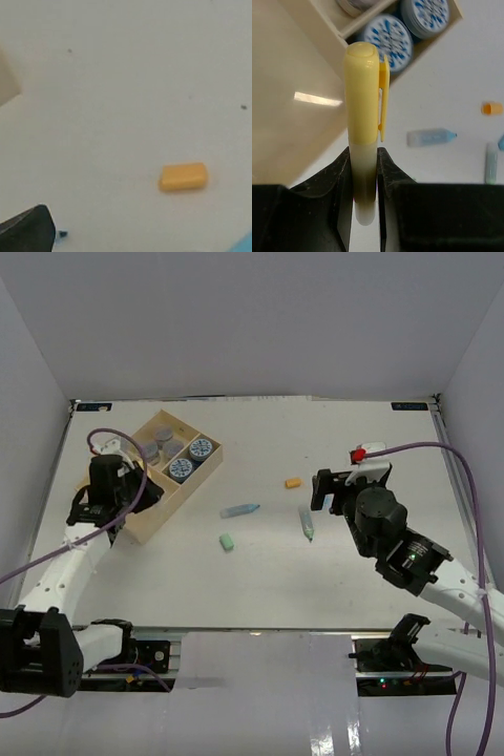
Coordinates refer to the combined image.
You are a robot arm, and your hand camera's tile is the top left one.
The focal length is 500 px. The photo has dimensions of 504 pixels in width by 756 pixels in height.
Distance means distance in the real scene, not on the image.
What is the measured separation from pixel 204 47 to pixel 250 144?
0.136m

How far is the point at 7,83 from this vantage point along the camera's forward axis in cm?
52.9

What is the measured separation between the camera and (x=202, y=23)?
0.564 metres

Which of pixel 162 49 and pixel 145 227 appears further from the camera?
pixel 162 49

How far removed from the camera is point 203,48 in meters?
0.542

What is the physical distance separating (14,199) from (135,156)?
11.8cm

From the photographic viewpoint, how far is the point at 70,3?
2.035 feet

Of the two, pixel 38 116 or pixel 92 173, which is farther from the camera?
pixel 38 116

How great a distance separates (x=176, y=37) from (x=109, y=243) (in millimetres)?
250

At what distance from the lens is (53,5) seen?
0.622 meters

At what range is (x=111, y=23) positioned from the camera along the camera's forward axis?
589 mm

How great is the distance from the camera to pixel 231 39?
0.542 metres

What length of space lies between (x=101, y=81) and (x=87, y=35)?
0.235 feet

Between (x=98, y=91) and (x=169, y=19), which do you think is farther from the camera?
(x=169, y=19)

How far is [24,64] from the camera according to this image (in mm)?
571

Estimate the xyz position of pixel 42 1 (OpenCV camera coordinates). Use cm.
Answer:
(-9.8, -14.8, 63.0)

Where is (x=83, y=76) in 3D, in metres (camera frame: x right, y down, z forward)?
(-0.043, -0.052, 0.547)
